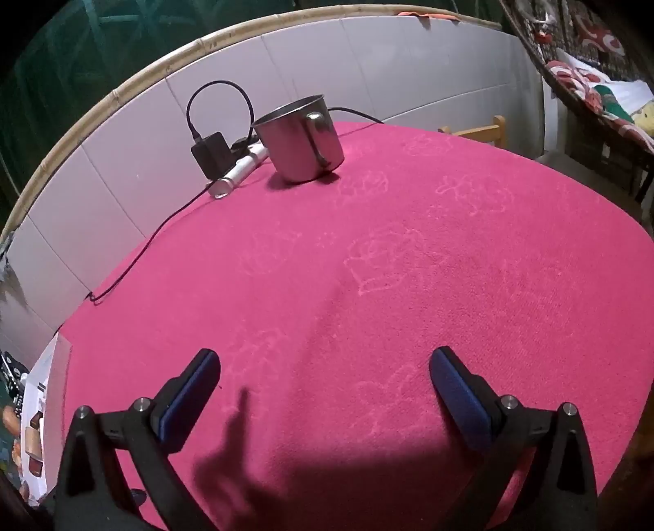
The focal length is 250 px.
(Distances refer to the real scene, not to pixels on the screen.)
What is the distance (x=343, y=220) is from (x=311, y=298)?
0.079 m

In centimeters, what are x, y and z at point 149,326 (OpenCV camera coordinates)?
(-18.2, 5.2, 21.2)

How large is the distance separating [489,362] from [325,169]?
25.3 centimetres

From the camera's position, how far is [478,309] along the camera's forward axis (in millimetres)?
117

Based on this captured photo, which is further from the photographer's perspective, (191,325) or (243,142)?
(243,142)

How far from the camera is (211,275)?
226 mm

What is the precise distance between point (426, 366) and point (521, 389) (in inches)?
2.03

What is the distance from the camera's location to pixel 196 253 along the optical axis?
10.60 inches

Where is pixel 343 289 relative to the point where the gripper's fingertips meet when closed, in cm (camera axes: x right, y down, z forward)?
(1.1, -2.8, 3.1)

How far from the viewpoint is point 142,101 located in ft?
0.879

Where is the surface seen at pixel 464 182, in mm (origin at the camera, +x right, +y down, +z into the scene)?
(126, -83, 188)

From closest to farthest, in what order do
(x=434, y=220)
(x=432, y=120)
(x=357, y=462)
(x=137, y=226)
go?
(x=357, y=462), (x=434, y=220), (x=137, y=226), (x=432, y=120)

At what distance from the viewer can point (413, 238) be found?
168mm

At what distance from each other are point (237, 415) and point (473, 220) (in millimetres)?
205

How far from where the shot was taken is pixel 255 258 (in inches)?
8.52

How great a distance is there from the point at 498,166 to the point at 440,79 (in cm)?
63.1

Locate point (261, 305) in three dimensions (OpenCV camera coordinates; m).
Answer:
(-0.045, 0.022, 0.177)

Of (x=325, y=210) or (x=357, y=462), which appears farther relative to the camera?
(x=325, y=210)

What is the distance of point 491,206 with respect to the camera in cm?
16.0

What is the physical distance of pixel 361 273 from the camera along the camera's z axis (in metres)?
0.164

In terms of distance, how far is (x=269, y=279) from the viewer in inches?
7.55

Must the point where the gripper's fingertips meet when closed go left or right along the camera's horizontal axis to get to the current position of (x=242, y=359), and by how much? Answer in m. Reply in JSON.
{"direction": "left", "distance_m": 0.054}

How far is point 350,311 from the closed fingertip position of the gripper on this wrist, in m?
0.028

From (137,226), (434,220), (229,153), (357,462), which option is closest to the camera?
(357,462)

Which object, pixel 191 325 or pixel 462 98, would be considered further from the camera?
pixel 462 98

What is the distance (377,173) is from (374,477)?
0.827 ft

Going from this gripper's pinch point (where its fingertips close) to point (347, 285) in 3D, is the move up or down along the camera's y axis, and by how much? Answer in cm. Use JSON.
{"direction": "up", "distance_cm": 3.0}
